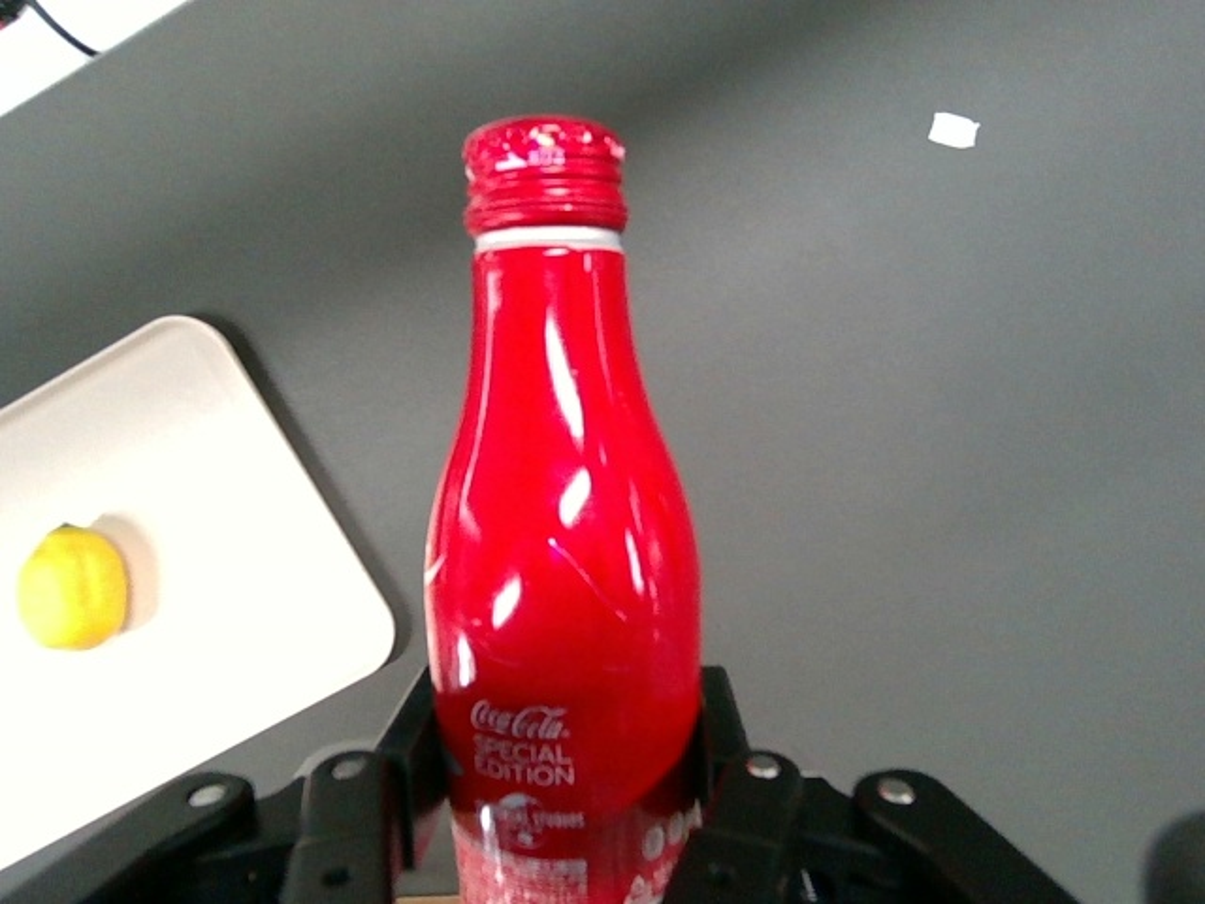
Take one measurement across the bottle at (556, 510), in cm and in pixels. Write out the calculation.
Actual size ≈ 4.3 cm
Opposite edges: (433, 510), (686, 510)
Size in pixels = 686 − 433 = 253 px
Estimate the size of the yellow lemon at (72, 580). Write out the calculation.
Actual size ≈ 7.7 cm
Opposite edges: (72, 526), (72, 648)
Size in pixels = 648 − 526 = 122 px
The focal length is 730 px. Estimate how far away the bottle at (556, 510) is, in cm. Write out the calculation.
Depth = focal length × actual size / size in pixels = 730 × 4.3 / 253 = 12.4 cm
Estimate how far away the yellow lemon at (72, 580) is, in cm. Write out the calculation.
Depth = focal length × actual size / size in pixels = 730 × 7.7 / 122 = 46.1 cm
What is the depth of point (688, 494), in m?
0.48
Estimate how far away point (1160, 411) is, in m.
0.48
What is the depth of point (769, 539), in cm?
48.7
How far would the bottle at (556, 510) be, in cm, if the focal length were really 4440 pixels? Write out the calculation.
Depth = focal length × actual size / size in pixels = 4440 × 4.3 / 253 = 75.5 cm
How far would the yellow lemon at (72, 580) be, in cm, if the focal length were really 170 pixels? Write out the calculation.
Depth = focal length × actual size / size in pixels = 170 × 7.7 / 122 = 10.7 cm
